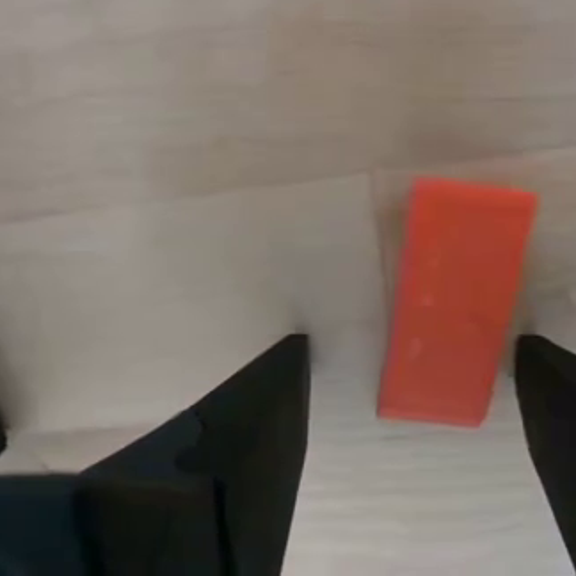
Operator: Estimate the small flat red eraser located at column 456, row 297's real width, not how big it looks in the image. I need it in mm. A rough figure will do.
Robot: 18 millimetres.
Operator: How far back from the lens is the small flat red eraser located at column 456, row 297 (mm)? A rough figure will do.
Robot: 88 millimetres.
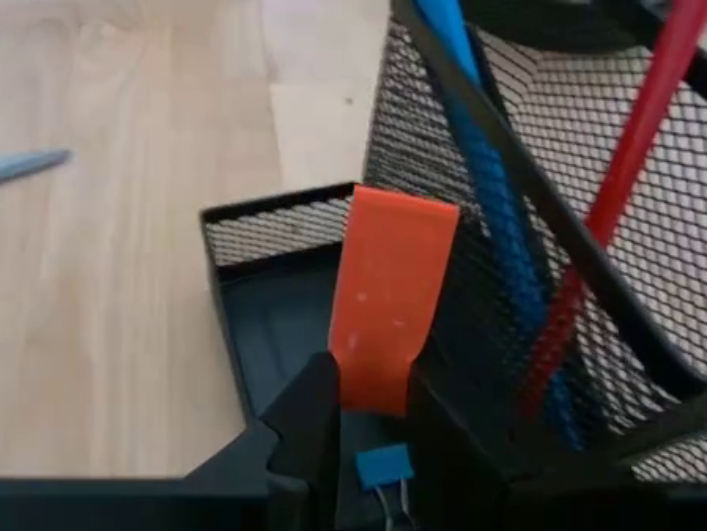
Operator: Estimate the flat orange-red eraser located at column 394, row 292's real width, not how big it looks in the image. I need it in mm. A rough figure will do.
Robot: 19 millimetres.
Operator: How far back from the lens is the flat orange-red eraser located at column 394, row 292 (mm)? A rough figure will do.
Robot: 96 millimetres.
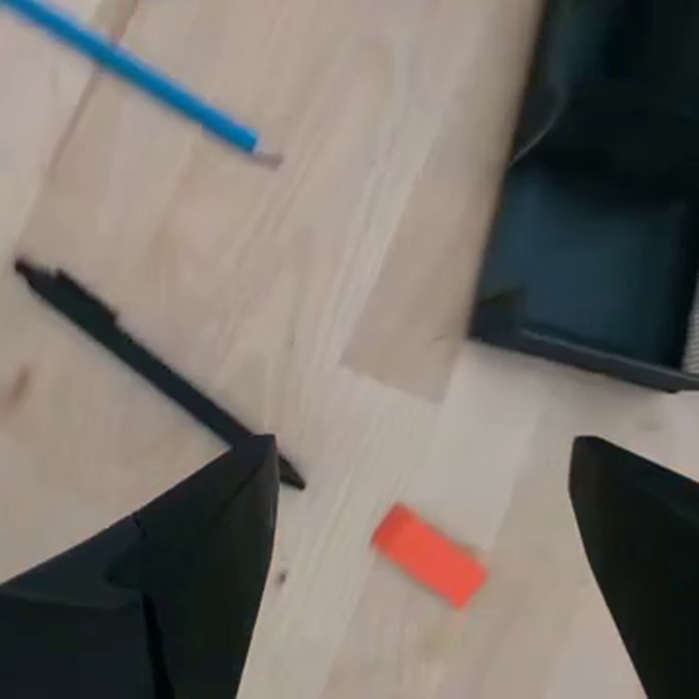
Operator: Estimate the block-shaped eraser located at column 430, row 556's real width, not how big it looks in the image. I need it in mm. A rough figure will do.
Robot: 21 millimetres.
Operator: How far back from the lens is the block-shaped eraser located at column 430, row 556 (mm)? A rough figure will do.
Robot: 269 millimetres.
